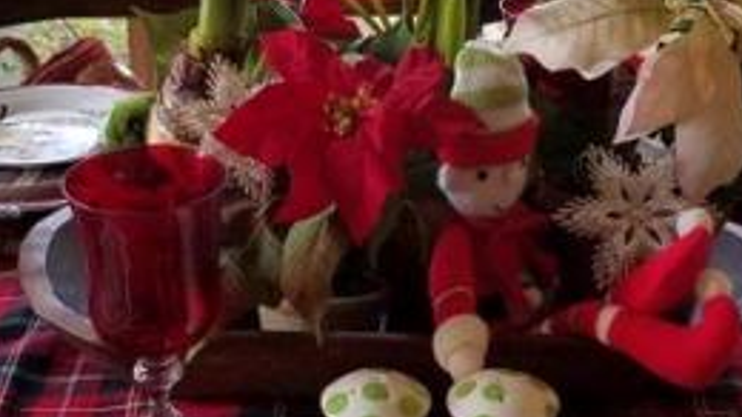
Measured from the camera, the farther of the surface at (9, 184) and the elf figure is the surface at (9, 184).
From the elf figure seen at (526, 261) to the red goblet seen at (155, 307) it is twenty-three centimetres.
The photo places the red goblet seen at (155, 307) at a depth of one hundred thirteen centimetres.
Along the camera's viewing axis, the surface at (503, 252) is one hundred twenty centimetres out.
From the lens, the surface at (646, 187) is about one hundred twenty centimetres away.
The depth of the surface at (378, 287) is one hundred twenty-seven centimetres.
